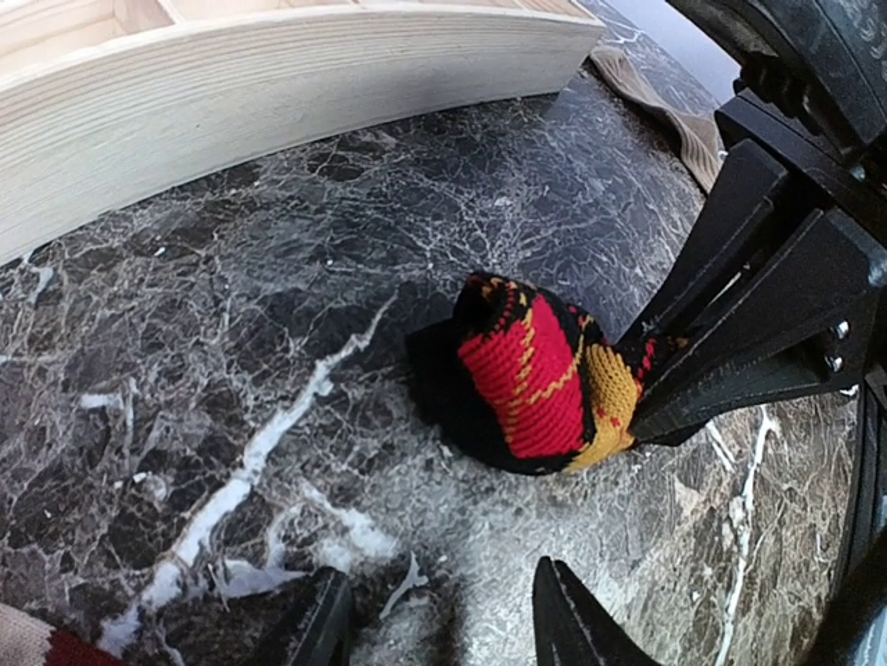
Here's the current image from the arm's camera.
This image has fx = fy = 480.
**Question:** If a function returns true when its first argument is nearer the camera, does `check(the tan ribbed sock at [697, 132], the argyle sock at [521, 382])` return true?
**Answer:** No

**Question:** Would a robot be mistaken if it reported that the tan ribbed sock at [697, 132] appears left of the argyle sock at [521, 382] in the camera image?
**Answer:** Yes

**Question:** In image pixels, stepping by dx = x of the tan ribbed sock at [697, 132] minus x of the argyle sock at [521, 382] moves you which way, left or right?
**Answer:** Right

